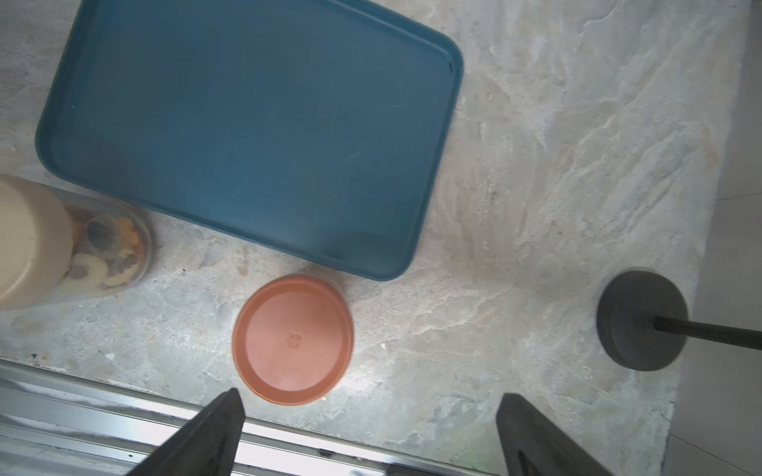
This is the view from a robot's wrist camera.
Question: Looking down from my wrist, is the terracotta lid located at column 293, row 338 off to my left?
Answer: Yes.

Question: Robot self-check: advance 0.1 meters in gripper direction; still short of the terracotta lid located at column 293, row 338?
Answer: No.

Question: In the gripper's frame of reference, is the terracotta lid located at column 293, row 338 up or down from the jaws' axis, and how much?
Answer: Down by 0.046 meters.

